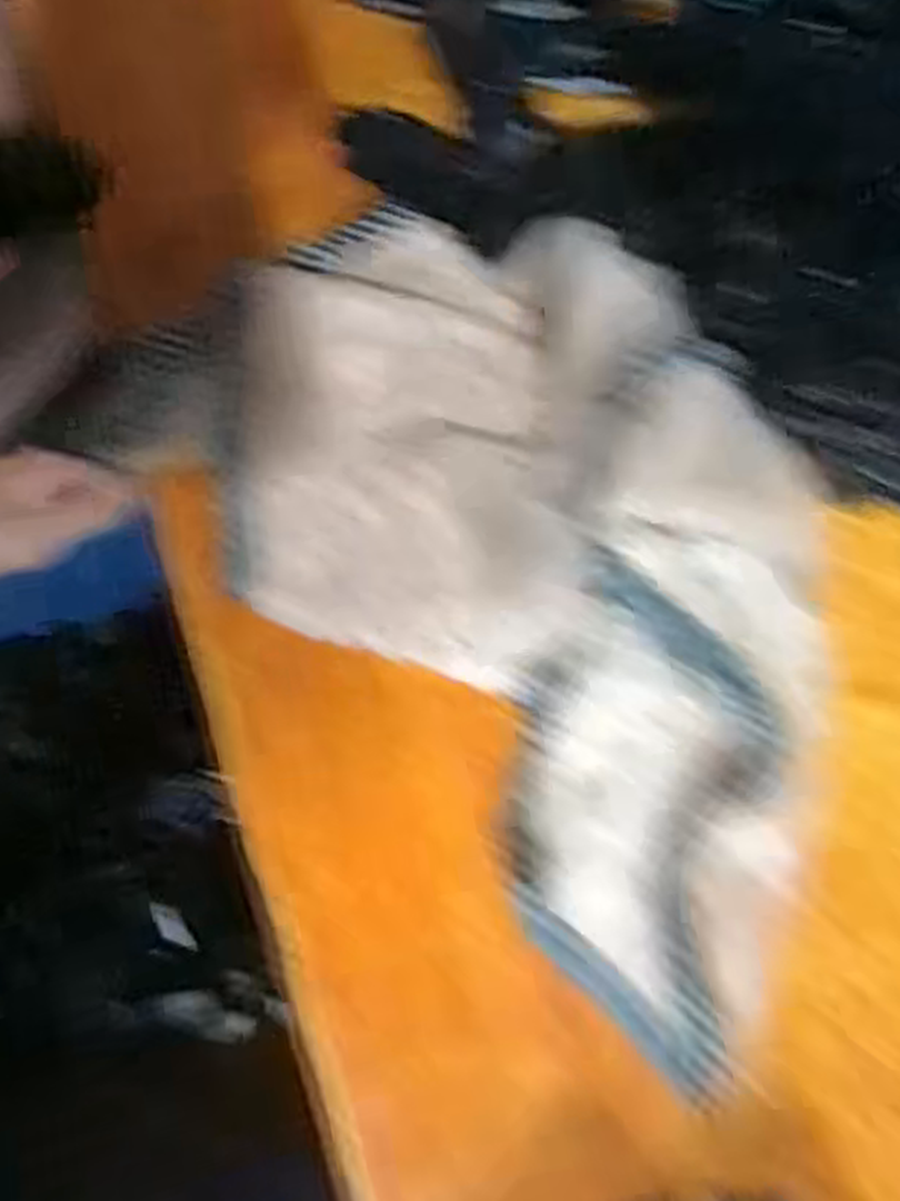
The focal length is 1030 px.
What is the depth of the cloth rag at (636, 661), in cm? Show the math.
Edge pixels: (247, 278), (783, 909)
Real span ≈ 18.2 cm
Span in pixels = √((783 - 247)² + (909 - 278)²) = 828 px
Distance from the camera = focal length × real span / span in pixels = 1030 × 18.2 / 828 = 22.6 cm
